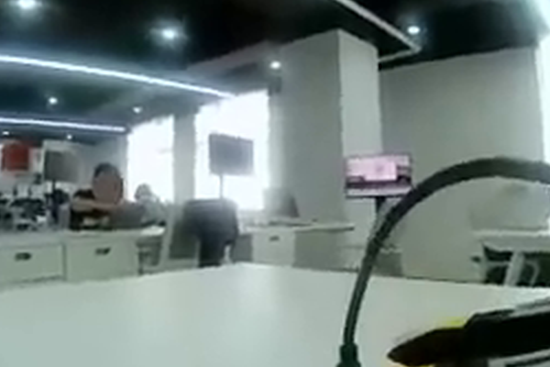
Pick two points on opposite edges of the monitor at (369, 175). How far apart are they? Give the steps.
Physical size ≈ 57.6 cm
Edges: (346, 175), (410, 175)
Size in the image = 410 - 346 = 64 px
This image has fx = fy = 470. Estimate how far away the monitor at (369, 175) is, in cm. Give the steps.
Distance from the camera = focal length × physical size / size in the image = 470 × 57.6 / 64 = 423.0 cm
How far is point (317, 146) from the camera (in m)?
4.353
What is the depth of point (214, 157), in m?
3.909
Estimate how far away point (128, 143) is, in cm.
621.8
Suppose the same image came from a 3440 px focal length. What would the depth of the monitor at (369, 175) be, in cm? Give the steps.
Distance from the camera = focal length × physical size / size in the image = 3440 × 57.6 / 64 = 3096.0 cm
